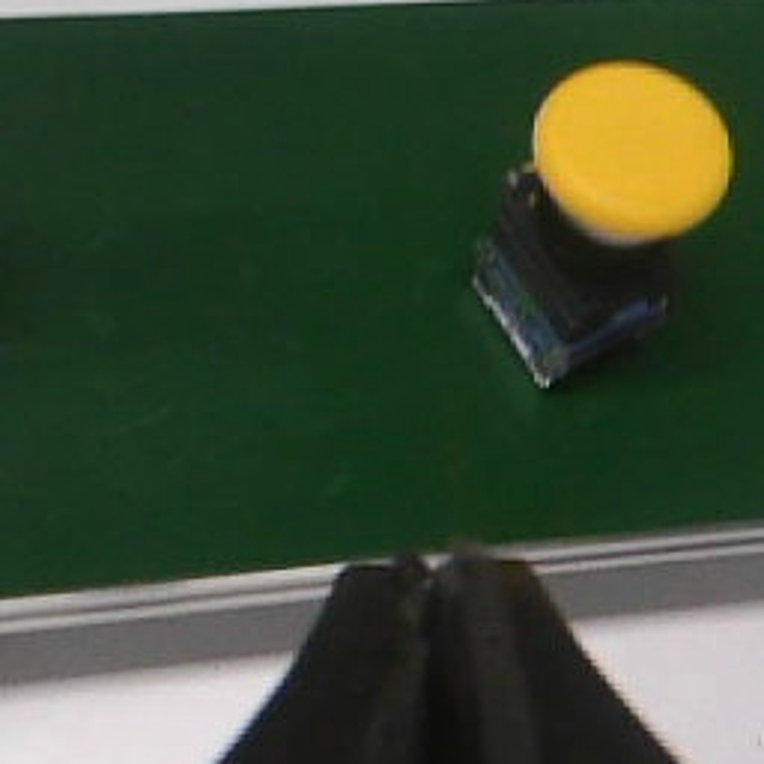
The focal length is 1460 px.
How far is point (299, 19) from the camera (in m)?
0.366
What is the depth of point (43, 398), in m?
0.315
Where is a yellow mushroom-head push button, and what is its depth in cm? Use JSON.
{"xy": [631, 165], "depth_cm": 26.4}
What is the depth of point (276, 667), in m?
0.366
